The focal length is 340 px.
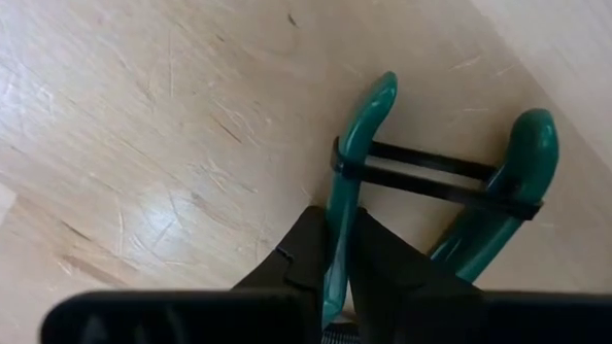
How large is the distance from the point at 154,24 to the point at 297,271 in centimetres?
7.2

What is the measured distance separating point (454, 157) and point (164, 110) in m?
0.085

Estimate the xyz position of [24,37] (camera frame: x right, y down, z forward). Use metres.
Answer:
(-0.077, -0.037, 0.090)

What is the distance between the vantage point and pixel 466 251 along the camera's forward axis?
0.339 feet

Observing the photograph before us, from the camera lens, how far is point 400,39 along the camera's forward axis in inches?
3.28

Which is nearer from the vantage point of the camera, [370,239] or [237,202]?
[370,239]

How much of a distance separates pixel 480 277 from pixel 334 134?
74 mm

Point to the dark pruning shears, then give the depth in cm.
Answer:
[431,193], 9.7 cm

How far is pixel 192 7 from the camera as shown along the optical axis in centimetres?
8.4

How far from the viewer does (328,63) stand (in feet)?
0.286

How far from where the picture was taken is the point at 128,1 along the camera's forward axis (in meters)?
0.084

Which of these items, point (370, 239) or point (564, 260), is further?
point (564, 260)

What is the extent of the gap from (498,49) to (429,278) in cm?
6.0

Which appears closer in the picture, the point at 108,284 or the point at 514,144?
the point at 514,144

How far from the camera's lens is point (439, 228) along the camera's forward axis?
0.111 metres

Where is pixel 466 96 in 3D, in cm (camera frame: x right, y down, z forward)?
(4.3, -2.0, 8.8)

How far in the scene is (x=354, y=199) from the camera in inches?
3.74

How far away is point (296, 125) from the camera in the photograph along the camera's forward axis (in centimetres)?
9.5
